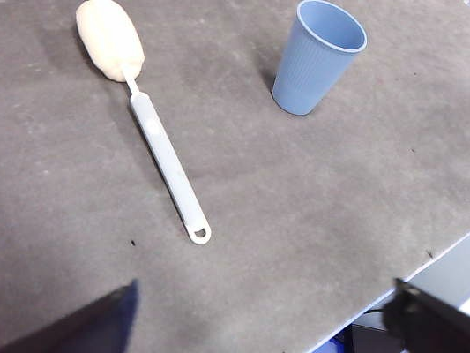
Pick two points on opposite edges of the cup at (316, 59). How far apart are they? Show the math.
Actual span ~ 7.1 cm
Opposite edges: (284, 49), (345, 69)
Span in pixels = sqrt((345 - 284)**2 + (69 - 49)**2) = 64 px
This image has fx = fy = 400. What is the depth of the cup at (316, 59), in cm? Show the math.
Distance = focal length * actual span / span in pixels = 400 * 7.1 / 64 = 44.4 cm
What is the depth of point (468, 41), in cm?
79.6
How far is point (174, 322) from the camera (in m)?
0.311
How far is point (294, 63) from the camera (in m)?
0.443
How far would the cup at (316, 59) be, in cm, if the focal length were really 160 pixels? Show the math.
Distance = focal length * actual span / span in pixels = 160 * 7.1 / 64 = 17.8 cm
